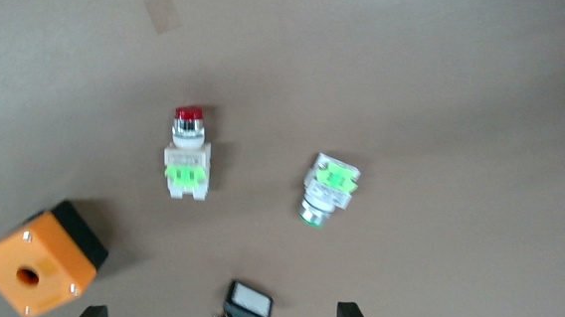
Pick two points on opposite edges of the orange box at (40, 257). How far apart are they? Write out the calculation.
Real size ≈ 8.1 cm
Opposite edges: (20, 227), (70, 300)
Apparent size = √((70 − 20)² + (300 − 227)²) = 88 px
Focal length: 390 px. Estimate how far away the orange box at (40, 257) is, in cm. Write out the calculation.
Distance from the camera = focal length × real size / apparent size = 390 × 8.1 / 88 = 35.9 cm
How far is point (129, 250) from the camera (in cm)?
40.7
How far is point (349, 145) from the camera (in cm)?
35.0
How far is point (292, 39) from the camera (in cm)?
32.1
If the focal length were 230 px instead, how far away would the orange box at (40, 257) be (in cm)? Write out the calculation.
Distance from the camera = focal length × real size / apparent size = 230 × 8.1 / 88 = 21.2 cm
